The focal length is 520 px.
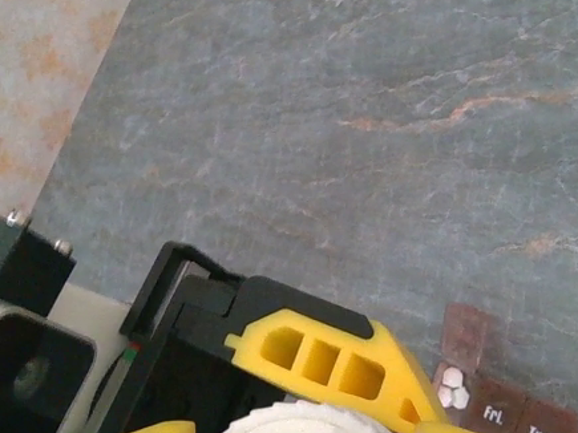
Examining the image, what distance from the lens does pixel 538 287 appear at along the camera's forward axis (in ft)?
1.035

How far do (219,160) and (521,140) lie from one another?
266mm

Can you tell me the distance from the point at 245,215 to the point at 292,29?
0.176m

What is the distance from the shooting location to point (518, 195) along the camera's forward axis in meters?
0.337

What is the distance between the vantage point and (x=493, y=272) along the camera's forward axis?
0.333 m

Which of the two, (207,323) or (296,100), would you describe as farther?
(296,100)

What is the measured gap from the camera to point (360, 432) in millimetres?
79

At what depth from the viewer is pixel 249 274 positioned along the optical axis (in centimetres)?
44.2

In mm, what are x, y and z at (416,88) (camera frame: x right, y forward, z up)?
(98, 399, 97)

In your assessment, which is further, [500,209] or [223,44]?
[223,44]

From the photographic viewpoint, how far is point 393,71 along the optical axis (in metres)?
0.414

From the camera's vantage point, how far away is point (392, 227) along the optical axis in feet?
1.248

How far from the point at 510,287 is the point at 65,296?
0.274 m

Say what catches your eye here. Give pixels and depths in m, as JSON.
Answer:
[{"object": "grey stone-patterned table", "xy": [476, 97], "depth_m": 0.371}]

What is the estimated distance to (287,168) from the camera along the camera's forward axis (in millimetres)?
448

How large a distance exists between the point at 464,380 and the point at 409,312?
0.192ft

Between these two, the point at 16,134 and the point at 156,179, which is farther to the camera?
the point at 16,134

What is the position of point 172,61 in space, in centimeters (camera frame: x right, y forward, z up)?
(-12.4, 57.0, 16.4)
